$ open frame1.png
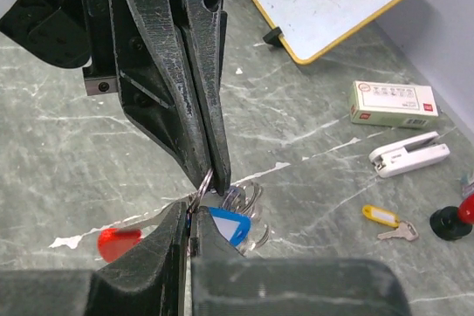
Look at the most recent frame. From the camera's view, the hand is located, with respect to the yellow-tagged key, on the left.
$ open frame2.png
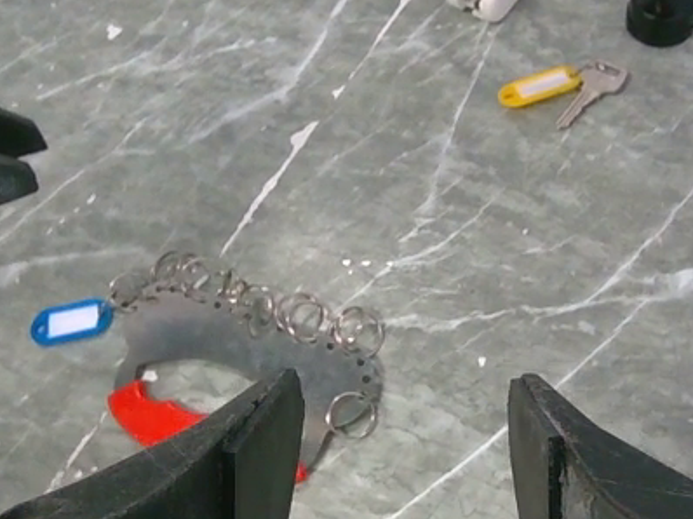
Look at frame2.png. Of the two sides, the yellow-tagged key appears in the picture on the right.
